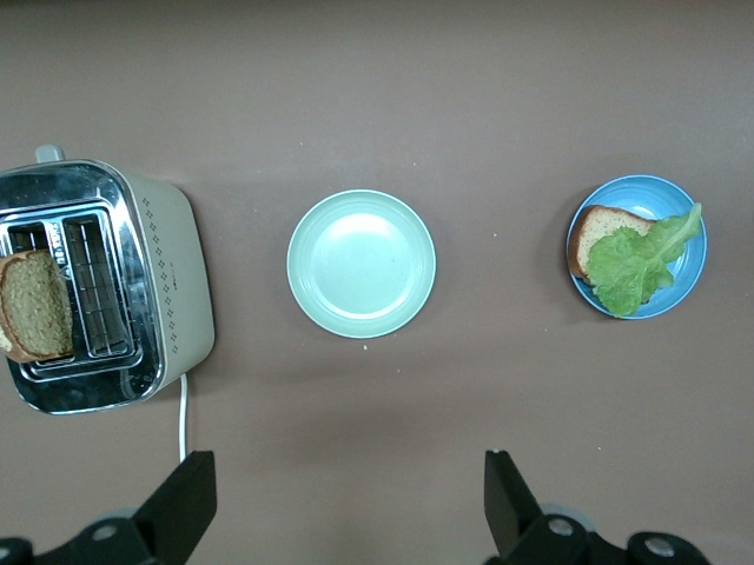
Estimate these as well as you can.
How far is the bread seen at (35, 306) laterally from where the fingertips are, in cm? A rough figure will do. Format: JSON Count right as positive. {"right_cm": -32}
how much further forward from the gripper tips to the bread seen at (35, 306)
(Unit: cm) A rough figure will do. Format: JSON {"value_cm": 27}
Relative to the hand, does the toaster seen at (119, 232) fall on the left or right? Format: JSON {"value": "left"}
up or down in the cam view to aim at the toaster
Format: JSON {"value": "up"}
